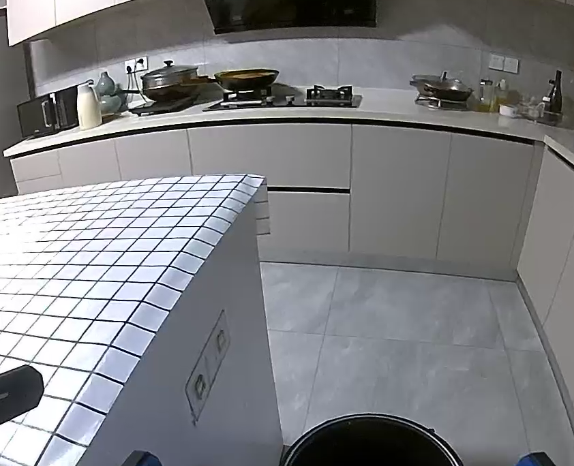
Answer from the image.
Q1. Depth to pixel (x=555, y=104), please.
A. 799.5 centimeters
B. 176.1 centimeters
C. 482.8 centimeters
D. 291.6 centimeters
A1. B

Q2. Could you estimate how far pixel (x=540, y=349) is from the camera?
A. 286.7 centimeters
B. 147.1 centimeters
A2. B

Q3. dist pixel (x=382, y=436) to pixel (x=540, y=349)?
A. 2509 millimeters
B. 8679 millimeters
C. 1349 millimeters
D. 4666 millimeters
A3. C

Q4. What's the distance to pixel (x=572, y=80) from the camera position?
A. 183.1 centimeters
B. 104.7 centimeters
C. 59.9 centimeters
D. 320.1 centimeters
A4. A

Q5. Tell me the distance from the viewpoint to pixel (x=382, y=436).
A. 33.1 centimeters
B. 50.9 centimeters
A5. B

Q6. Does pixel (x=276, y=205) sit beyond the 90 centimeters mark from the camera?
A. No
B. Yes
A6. B

